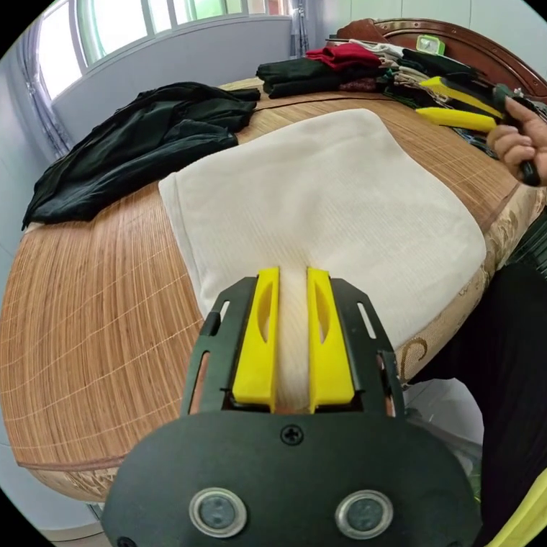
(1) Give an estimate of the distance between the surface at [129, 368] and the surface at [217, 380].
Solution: 24.6 cm
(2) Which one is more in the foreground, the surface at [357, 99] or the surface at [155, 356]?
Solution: the surface at [155, 356]
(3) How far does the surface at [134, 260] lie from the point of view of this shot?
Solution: 31.8 cm
